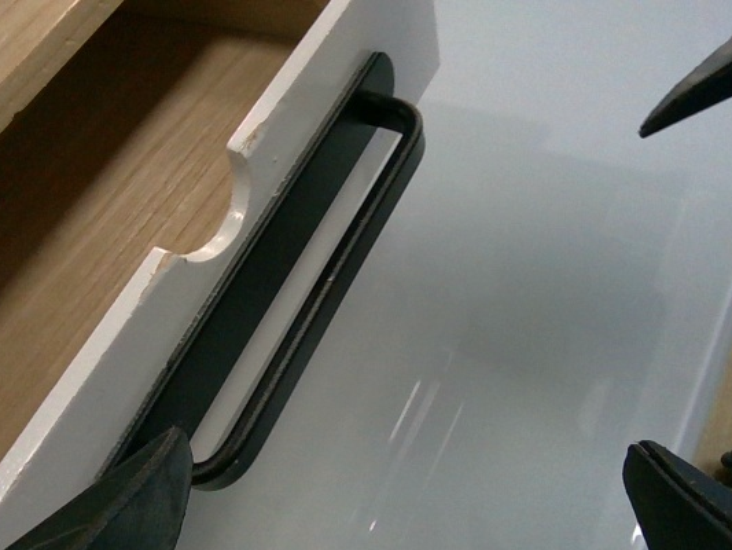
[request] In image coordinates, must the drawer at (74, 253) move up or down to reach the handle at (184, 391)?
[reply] down
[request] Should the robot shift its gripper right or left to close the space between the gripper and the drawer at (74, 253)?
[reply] left
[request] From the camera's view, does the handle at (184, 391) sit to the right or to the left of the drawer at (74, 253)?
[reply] right
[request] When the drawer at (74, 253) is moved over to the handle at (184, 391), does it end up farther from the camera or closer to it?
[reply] closer
